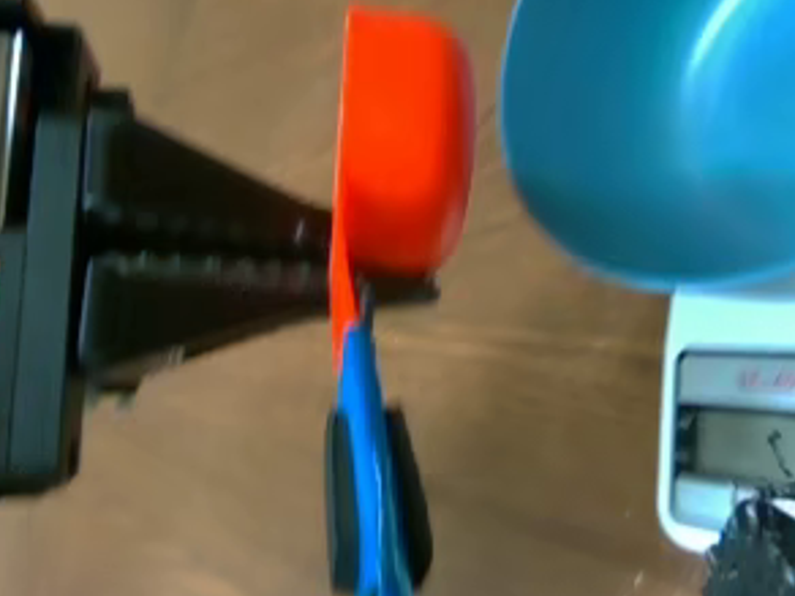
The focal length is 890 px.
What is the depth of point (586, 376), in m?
0.353
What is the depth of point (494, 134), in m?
0.456
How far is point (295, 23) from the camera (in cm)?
72.3
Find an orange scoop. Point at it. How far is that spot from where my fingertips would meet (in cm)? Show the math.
Where the fingertips would meet: at (344, 544), depth ≈ 9.5 cm
Orange scoop: at (404, 140), depth ≈ 17.9 cm
Ahead = object depth - fingertip depth = 17.9 - 9.5 = 8.4 cm
Right of the fingertips ≈ 1.2 cm
Down from the fingertips ≈ -5.1 cm
Total distance = √(ahead² + right² + down²) = √(8.4² + 1.2² + (-5.1)²) = 9.9 cm
